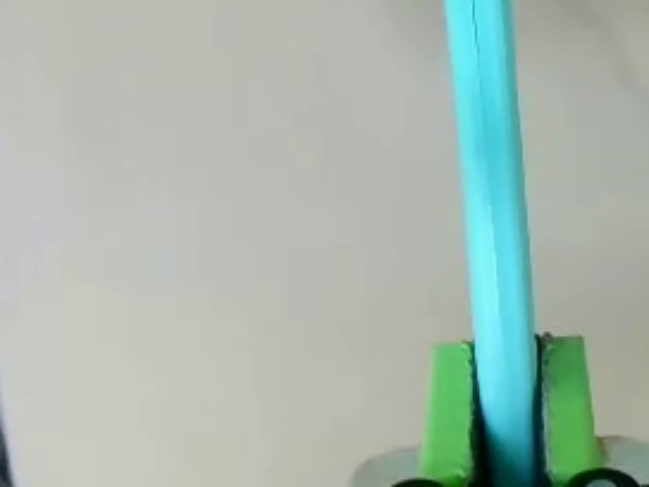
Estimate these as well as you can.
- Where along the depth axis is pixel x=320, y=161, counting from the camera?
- about 433 mm
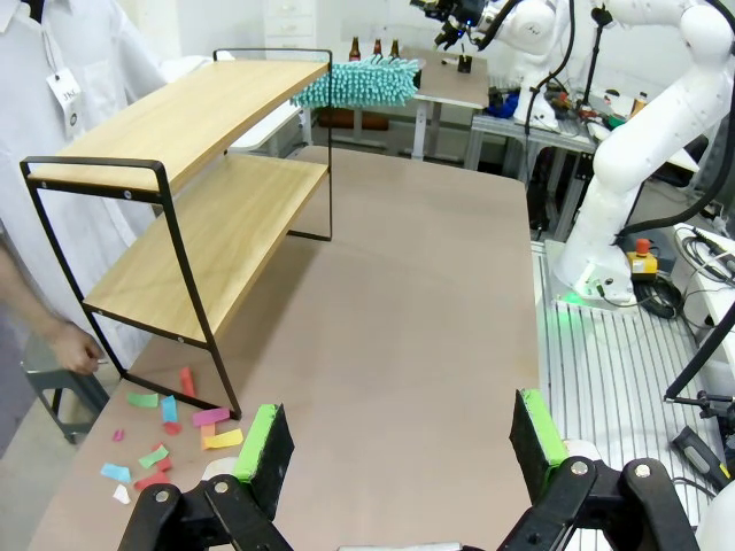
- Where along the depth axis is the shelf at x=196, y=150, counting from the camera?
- about 328 mm
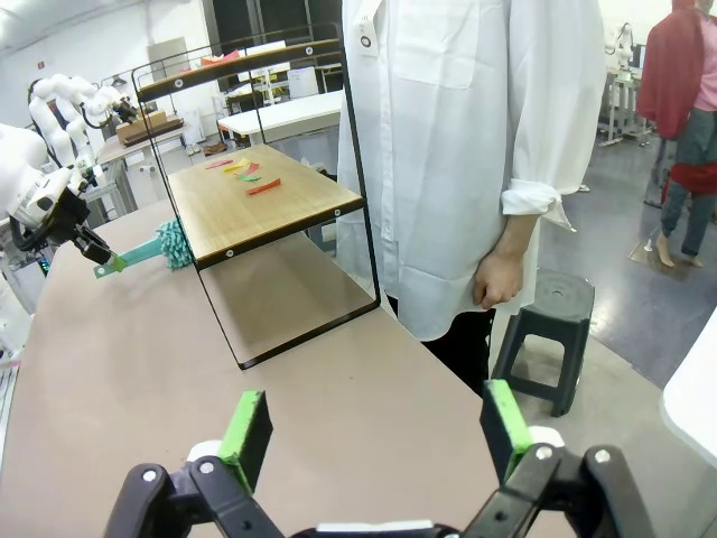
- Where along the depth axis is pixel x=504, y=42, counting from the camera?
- about 448 mm
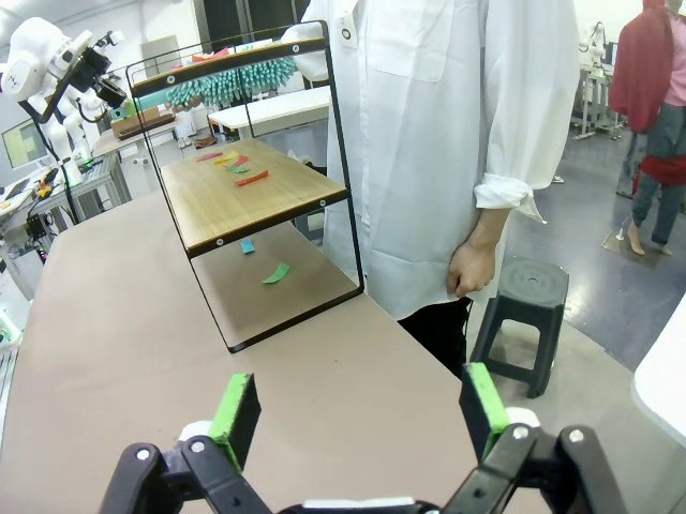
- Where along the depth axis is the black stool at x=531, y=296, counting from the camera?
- about 1135 mm
